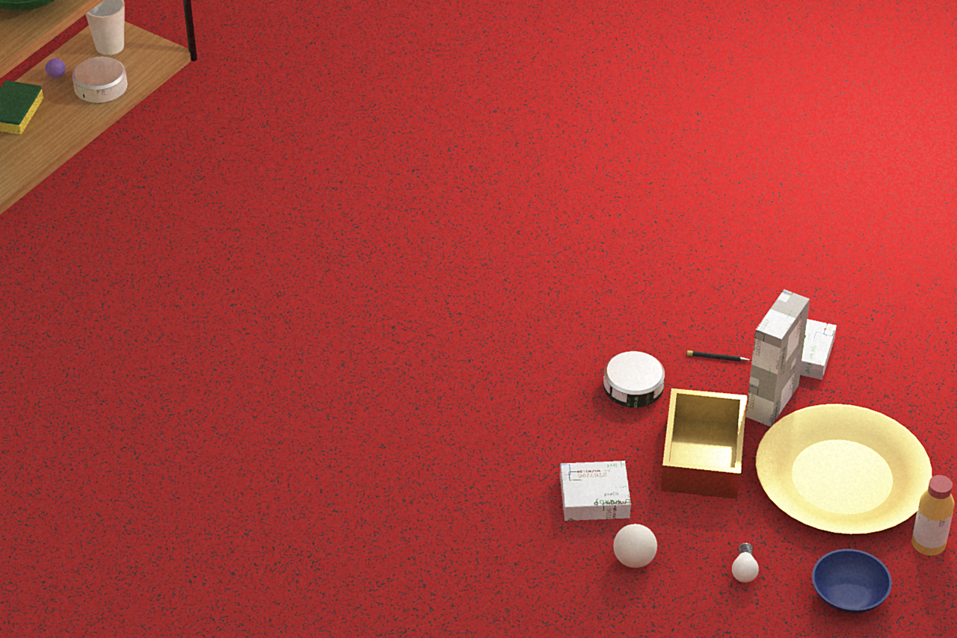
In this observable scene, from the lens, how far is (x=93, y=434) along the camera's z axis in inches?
125.99

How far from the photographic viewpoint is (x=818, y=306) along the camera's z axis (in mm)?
3380

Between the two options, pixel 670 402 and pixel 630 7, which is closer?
pixel 670 402

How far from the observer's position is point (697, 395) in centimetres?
318.0

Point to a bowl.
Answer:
[851,580]

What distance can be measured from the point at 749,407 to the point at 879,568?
12.80 inches

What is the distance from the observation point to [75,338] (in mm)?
3337

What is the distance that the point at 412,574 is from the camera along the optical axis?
3017mm

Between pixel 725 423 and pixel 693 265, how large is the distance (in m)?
0.327

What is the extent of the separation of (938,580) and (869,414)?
0.933 feet

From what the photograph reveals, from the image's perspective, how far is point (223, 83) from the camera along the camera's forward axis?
3.764 m

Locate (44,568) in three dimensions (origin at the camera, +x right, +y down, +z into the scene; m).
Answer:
(-0.568, 0.326, 3.027)

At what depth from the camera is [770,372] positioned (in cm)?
313.8

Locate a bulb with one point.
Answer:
(745,565)

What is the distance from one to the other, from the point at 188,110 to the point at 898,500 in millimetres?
1330

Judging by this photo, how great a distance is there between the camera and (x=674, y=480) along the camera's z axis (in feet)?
10.181

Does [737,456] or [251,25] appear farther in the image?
[251,25]

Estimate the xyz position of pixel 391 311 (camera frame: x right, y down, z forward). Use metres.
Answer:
(-0.127, -0.011, 3.376)

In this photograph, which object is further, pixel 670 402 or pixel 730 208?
pixel 730 208
